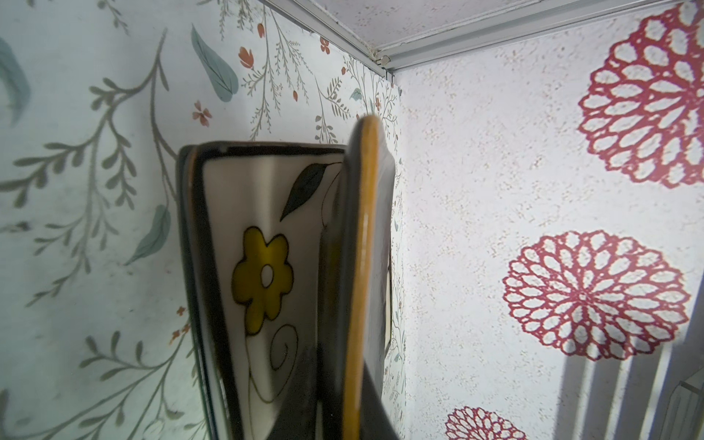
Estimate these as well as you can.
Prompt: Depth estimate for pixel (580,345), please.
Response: Approximately 41.1 cm.

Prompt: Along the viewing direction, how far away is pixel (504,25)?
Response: Approximately 34.9 cm.

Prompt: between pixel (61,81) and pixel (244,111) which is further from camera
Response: Pixel (244,111).

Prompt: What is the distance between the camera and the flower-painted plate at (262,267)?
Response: Approximately 12.2 cm.

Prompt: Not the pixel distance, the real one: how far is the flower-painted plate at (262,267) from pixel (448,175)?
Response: Approximately 42.7 cm.

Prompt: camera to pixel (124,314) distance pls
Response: Approximately 10.6 cm.

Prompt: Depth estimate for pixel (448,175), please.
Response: Approximately 45.4 cm.

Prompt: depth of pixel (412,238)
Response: Approximately 51.6 cm.

